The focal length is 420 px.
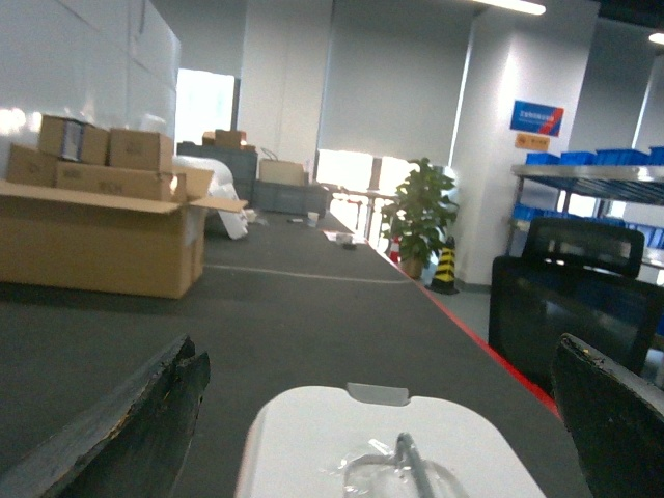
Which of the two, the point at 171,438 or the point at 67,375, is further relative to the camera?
the point at 67,375

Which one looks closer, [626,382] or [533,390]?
[626,382]

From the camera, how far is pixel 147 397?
2.94 inches

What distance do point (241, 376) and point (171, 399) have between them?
0.72 m

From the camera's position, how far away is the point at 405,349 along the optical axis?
967 mm

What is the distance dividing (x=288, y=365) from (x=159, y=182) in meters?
0.58

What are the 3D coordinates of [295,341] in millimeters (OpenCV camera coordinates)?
(-103, 183, 930)

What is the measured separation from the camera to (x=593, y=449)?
8.4cm

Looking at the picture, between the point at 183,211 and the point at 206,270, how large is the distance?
37.9 cm

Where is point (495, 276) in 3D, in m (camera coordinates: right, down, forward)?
(0.527, 0.058, 1.430)

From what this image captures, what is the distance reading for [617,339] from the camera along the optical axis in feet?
4.20

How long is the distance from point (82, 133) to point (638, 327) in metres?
1.65

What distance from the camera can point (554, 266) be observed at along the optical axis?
1.36 metres

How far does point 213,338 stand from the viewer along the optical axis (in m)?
0.89

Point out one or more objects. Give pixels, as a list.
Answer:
- potted plant (420, 213)

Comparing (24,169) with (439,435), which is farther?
(24,169)

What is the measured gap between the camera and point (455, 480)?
0.33m

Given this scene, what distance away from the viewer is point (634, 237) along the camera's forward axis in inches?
49.74
